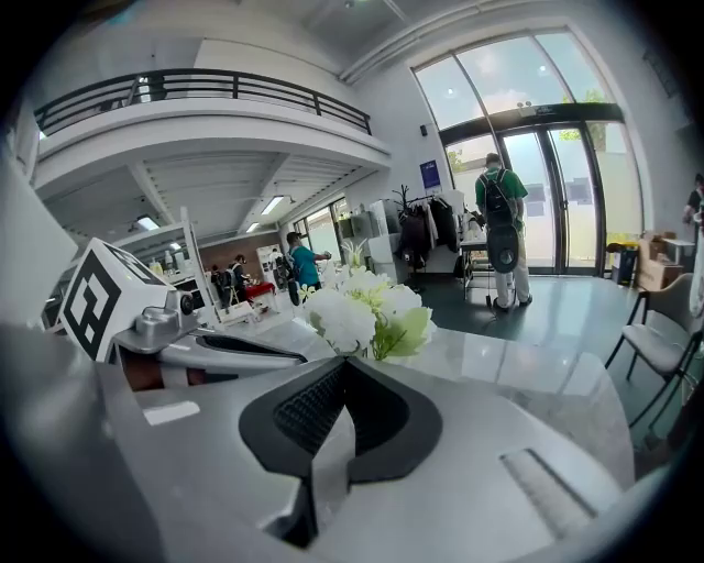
[INFO] d(the spot at 417,319, the spot at 416,361) (meters): 0.3
[INFO] d(the spot at 429,209, the spot at 224,197) (meters): 3.9
[INFO] d(the spot at 355,227, the spot at 476,321) (meters): 2.6
[INFO] front-most of the spot at 233,197, the spot at 476,321: spot at 476,321
[INFO] the spot at 416,361 depth (meters): 0.4
[INFO] sensor-to-spot at 429,209 distance (meters): 2.4
[INFO] estimated depth of the spot at 224,197 (meters): 2.8
[INFO] the spot at 355,227 z distance from camera (meters): 3.3
